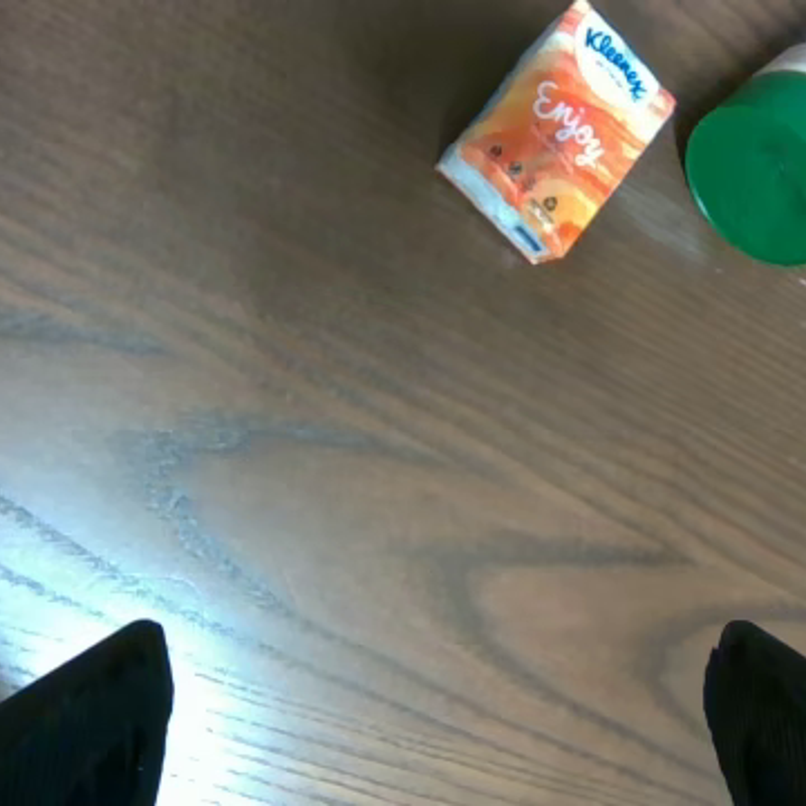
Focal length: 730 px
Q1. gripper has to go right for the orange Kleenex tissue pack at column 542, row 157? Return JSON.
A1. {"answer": true}

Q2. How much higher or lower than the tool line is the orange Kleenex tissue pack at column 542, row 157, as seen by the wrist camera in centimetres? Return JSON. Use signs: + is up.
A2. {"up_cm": 4}

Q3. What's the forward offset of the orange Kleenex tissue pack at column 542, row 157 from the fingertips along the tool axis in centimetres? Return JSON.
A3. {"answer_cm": 18}

